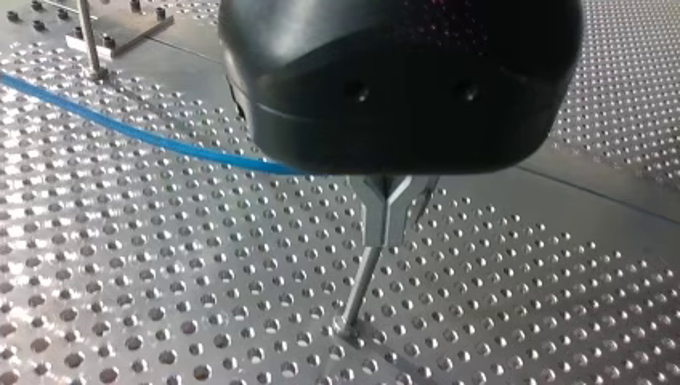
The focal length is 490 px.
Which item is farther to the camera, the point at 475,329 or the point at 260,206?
the point at 260,206

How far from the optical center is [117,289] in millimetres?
279

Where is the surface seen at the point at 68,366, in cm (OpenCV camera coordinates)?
(-13.9, 8.0, 24.5)

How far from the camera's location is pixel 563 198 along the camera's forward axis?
415 millimetres

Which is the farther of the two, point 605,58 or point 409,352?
point 605,58

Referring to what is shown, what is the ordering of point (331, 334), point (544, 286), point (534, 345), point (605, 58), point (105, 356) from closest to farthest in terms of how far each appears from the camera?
point (105, 356) → point (331, 334) → point (534, 345) → point (544, 286) → point (605, 58)

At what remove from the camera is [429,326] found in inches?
11.76

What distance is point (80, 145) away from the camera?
1.171 feet

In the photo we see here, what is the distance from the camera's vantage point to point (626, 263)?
1.214 feet

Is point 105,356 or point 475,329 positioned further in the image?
point 475,329

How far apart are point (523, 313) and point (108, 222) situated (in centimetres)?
27.5

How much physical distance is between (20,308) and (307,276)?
157 mm

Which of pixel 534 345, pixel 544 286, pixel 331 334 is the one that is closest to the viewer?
pixel 331 334

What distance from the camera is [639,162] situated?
47.5cm

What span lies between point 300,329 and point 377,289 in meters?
0.060

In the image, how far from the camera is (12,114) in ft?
1.202

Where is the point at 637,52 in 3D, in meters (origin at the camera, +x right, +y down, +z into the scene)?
(0.399, -0.212, 0.667)

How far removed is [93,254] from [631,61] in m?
0.666

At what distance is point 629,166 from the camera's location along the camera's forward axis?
467mm

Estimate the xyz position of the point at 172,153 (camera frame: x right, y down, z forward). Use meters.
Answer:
(-0.130, -0.041, 0.368)

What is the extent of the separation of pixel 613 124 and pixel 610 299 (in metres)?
0.252

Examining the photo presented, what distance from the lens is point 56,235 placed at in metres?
0.300

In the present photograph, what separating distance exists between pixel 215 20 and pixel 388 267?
1.174ft
